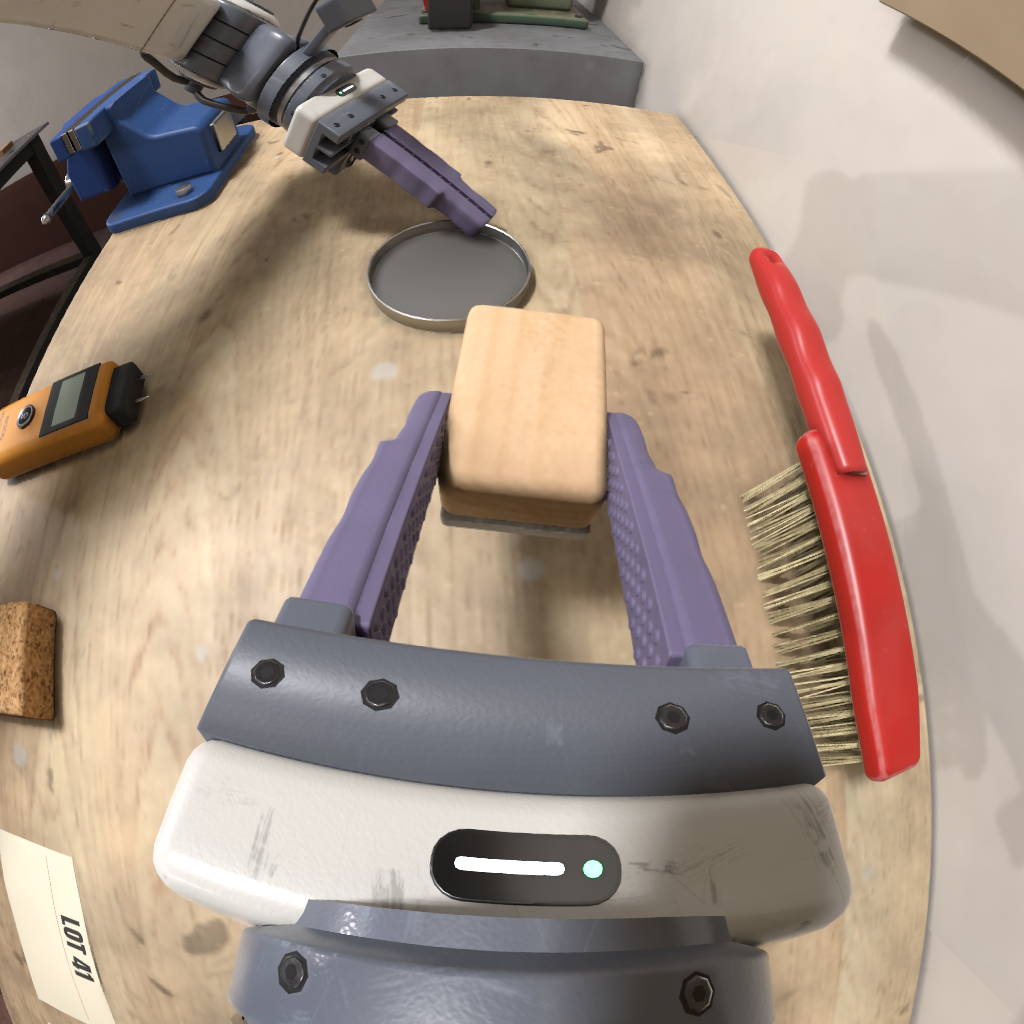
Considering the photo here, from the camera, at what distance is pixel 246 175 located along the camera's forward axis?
1.167 feet

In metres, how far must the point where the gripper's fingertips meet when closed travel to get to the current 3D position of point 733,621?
0.147

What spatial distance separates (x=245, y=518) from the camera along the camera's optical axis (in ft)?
0.753

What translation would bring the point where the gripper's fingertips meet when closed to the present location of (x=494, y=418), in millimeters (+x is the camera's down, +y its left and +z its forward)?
(2, 10, -19)

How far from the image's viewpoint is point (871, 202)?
8.82 inches

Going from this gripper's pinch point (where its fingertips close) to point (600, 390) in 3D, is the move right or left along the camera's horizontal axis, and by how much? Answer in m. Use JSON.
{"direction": "right", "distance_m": 0.023}

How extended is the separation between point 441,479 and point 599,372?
0.063m

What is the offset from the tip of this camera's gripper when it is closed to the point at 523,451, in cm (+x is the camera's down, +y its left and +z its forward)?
(1.2, 0.2, -2.3)

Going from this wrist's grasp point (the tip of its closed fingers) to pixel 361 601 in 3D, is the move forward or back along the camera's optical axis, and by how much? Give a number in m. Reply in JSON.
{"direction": "back", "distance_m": 0.083}

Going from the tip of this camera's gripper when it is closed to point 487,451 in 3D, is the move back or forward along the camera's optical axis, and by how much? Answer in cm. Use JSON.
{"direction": "back", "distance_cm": 2.4}

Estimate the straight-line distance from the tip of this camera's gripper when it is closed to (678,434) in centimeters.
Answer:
13.3

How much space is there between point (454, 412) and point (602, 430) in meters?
0.045

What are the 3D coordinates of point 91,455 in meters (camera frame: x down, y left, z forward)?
(-0.036, 0.267, 0.237)

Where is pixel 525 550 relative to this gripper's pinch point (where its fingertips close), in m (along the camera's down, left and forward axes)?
(0.048, -0.002, 0.068)

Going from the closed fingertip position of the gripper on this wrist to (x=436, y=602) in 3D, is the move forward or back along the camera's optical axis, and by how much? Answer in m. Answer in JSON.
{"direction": "forward", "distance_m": 0.056}

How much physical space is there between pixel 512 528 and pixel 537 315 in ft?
0.245

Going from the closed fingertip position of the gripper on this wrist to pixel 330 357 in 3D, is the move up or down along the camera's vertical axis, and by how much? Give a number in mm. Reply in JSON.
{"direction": "up", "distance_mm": 61}

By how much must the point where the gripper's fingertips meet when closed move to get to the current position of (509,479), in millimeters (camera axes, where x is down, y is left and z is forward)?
(21, 6, -27)

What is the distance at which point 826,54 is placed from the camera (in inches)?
8.02

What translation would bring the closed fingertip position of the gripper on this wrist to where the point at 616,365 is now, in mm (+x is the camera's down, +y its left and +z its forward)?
(-56, -56, 114)
